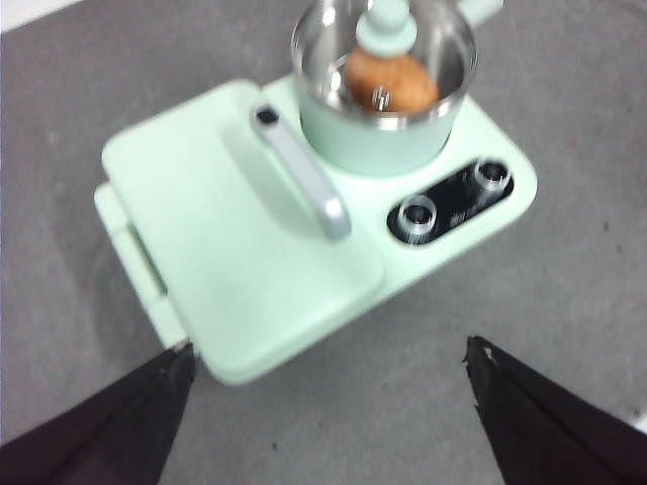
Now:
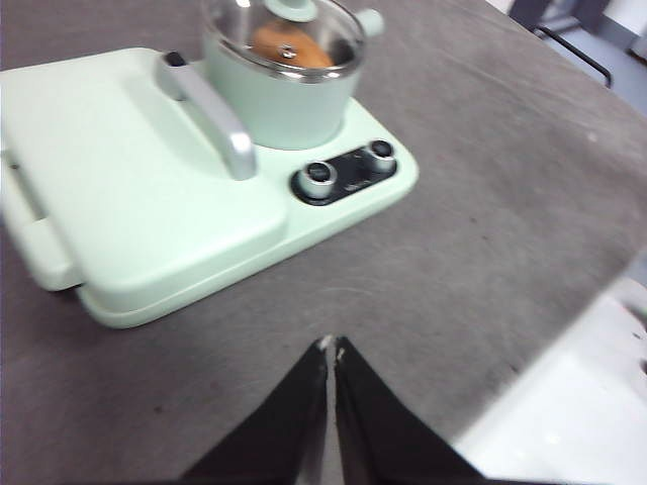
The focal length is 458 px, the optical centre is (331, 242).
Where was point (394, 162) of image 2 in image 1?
[509, 179]
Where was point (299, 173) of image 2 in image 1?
[396, 212]
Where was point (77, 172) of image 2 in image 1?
[189, 245]
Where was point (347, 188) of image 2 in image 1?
[451, 221]
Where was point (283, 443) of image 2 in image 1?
on the gripper
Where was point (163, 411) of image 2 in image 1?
[279, 447]
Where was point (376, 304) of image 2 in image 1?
hidden
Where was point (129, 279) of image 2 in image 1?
[240, 357]
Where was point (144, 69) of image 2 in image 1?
[240, 112]
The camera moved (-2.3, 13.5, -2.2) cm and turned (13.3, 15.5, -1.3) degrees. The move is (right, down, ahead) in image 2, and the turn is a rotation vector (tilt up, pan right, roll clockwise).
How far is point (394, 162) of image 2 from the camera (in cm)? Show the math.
In image 1: (509, 179)
Lens distortion: small
Without the rotation = (509, 179) rotated by (-13.3, -15.5, 1.3) degrees = (376, 289)
Parallax in y = 289 - 162 = 127 px
Pixels from centre = 289 - 242 = 47 px
Depth = (focal length * move down - pixels from centre * move ahead) / parallax = (458 * 13.5 - 47 * (-2.2)) / 127 = (6183 - (-103.4)) / 127 = 6286.4 / 127 = 49.5 cm
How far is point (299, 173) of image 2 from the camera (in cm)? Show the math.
In image 1: (396, 212)
Lens distortion: small
Without the rotation = (396, 212) rotated by (-13.3, -15.5, 1.3) degrees = (270, 320)
Parallax in y = 320 - 173 = 147 px
Pixels from centre = 320 - 242 = 78 px
Depth = (focal length * move down - pixels from centre * move ahead) / parallax = (458 * 13.5 - 78 * (-2.2)) / 147 = (6183 - (-171.6)) / 147 = 6354.6 / 147 = 43.2 cm
